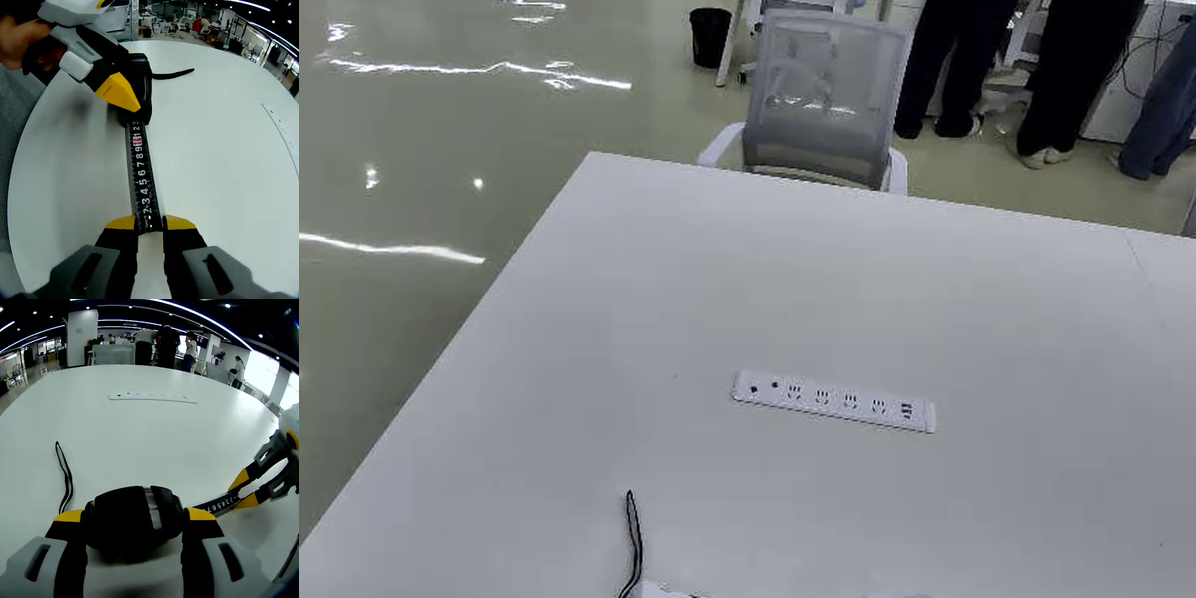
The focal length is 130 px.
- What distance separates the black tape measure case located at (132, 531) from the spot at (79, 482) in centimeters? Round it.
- 12 cm
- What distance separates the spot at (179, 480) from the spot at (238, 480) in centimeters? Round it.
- 11 cm
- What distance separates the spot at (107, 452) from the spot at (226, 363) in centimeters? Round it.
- 560 cm
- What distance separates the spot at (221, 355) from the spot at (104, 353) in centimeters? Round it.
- 464 cm
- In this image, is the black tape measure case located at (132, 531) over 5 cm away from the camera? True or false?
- true
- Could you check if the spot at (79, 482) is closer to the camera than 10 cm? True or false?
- false
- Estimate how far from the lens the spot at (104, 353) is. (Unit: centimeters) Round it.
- 137 cm
